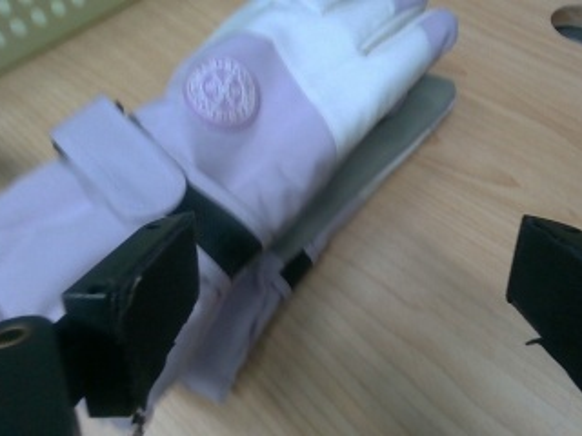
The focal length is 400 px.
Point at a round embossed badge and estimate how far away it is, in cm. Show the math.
Position in the image: (222, 93)
Edges: (196, 66), (249, 119)
Size in the image = √((249 − 196)² + (119 − 66)²) = 75 px
Physical size ≈ 2.9 cm
Depth = focal length × physical size ÷ size in the image = 400 × 2.9 ÷ 75 = 15.5 cm
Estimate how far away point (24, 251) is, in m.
0.134
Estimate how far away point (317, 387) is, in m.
0.169
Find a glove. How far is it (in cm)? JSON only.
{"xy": [230, 149], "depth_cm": 15.0}
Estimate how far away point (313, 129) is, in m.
0.153
